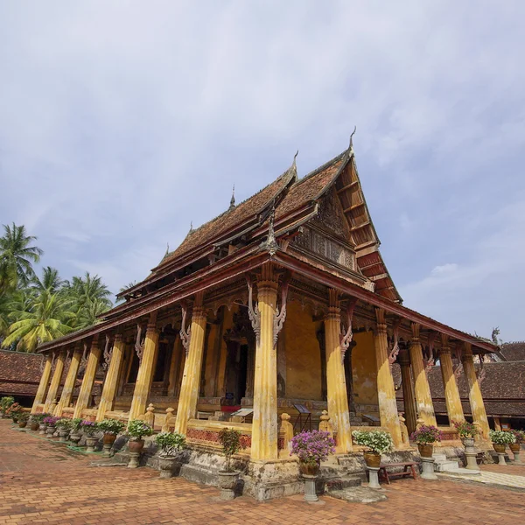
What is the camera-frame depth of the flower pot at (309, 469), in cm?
632.8
